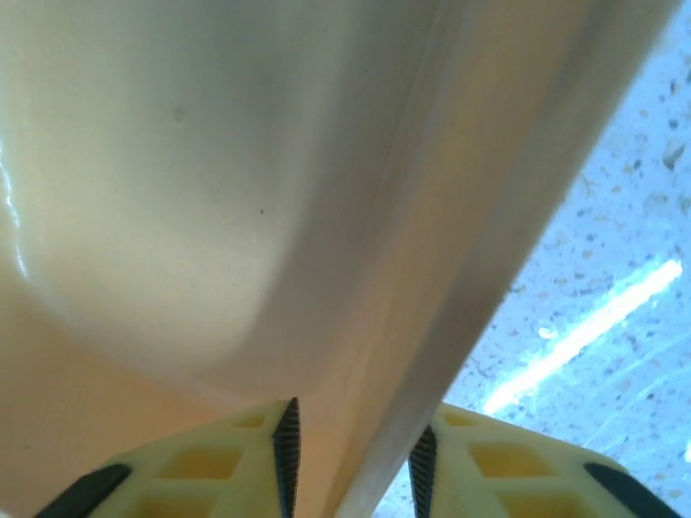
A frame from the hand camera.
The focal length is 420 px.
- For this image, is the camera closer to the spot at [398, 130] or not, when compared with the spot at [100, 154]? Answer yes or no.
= yes
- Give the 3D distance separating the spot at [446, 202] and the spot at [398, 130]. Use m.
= 0.021
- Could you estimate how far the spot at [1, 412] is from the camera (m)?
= 0.140
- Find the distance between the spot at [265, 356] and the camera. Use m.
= 0.155
